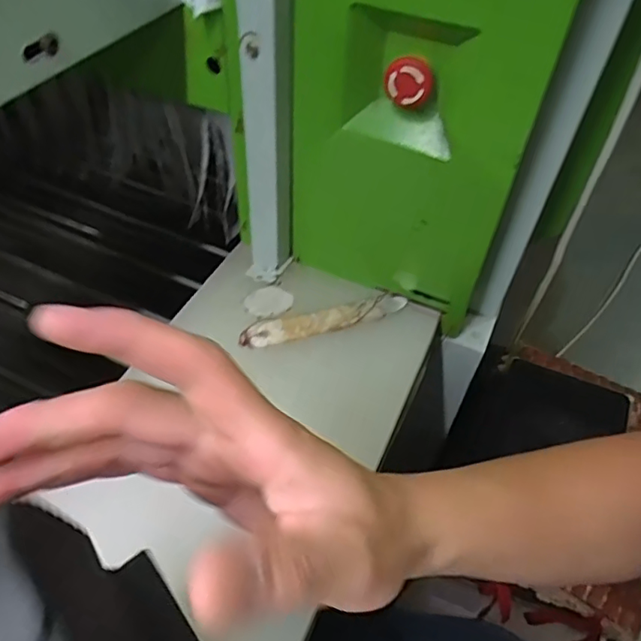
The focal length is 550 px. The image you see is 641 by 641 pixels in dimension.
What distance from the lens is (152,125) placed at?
1.933 feet

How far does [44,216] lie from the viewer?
0.746 m

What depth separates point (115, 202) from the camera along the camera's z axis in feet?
2.299

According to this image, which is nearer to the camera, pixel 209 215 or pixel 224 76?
pixel 224 76

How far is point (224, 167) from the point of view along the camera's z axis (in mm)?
617

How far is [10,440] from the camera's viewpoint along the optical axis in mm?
194

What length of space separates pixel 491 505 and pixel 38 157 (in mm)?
692

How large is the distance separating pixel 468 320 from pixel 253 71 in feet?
1.096

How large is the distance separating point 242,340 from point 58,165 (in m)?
0.384

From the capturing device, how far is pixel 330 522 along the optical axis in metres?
0.193

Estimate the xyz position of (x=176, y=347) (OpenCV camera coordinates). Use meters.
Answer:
(-0.049, 0.009, 0.188)

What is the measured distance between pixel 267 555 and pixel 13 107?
2.342 ft

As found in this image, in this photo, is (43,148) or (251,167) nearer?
(251,167)

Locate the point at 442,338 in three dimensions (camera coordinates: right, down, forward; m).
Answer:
(0.130, 0.020, 0.592)

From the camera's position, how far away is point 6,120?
69.6 centimetres

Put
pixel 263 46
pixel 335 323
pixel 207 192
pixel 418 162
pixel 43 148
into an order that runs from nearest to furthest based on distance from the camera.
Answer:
pixel 263 46, pixel 418 162, pixel 335 323, pixel 207 192, pixel 43 148

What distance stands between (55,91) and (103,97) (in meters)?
0.077

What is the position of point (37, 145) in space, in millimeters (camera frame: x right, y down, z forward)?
(-358, -221, 700)

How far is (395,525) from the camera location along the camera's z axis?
0.227 metres

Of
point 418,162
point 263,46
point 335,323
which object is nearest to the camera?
point 263,46

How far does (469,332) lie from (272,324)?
0.709 ft

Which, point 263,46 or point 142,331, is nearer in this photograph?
point 142,331

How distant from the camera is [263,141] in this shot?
0.482m
